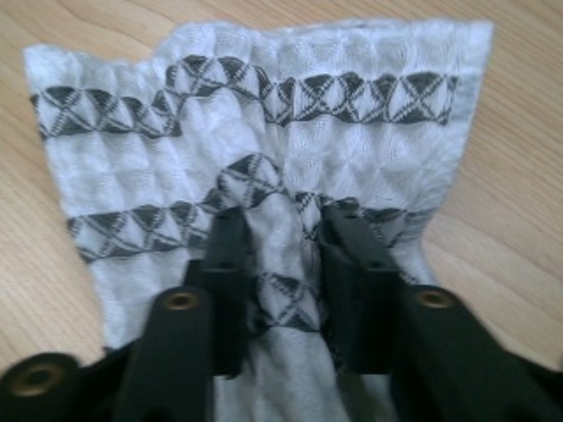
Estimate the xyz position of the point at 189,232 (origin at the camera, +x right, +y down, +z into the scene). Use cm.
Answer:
(-2.4, 0.6, 9.6)

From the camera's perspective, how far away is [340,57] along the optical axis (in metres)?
0.107

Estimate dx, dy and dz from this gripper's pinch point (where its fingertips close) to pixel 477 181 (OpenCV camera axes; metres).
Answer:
(0.062, -0.018, 0.014)

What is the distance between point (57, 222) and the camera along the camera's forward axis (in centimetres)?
11.2

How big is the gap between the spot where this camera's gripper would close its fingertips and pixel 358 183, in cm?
2.8

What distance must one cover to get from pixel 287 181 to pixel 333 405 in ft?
0.178

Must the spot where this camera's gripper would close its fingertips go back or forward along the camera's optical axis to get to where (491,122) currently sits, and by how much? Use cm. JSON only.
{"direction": "forward", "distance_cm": 2.0}

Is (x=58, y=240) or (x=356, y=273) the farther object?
(x=58, y=240)

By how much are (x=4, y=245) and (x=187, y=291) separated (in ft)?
0.257

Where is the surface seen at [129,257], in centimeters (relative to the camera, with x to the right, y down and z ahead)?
(-3.8, 1.2, 9.3)

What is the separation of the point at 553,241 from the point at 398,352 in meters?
0.083

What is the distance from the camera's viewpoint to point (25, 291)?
0.347ft

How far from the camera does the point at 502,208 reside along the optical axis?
0.124m

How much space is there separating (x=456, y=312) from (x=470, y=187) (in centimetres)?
7.1

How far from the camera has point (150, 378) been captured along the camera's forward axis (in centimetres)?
5.0

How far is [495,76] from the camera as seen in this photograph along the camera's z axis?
0.455 feet

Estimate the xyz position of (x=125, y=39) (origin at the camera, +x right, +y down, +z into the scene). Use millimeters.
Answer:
(-56, -62, 133)

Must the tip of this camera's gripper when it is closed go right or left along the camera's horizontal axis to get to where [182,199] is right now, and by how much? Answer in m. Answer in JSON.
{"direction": "left", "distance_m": 0.026}

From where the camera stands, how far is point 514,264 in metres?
0.120

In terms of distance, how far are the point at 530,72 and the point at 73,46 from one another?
0.162 meters

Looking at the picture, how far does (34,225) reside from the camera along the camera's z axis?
0.366 ft

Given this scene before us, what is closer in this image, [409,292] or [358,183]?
[409,292]

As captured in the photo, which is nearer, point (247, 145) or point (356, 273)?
point (356, 273)

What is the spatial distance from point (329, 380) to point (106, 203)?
68 millimetres

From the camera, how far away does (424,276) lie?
0.324ft
